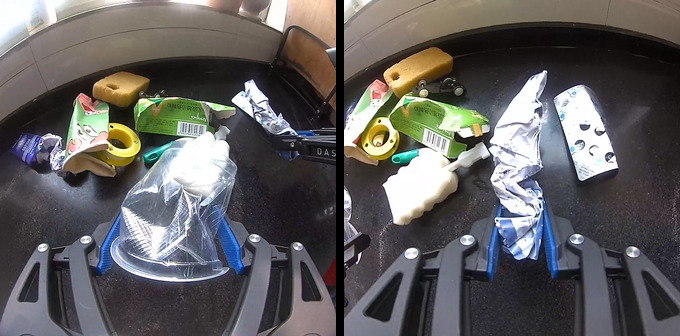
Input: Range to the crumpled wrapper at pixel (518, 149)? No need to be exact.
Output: 12 centimeters
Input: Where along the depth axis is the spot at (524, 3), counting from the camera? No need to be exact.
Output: 19 centimeters
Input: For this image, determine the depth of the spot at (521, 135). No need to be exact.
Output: 12 centimeters
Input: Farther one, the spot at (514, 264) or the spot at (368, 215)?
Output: the spot at (368, 215)
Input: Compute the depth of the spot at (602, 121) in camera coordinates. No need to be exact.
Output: 17 centimeters
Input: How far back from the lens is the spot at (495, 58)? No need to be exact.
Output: 25 centimeters
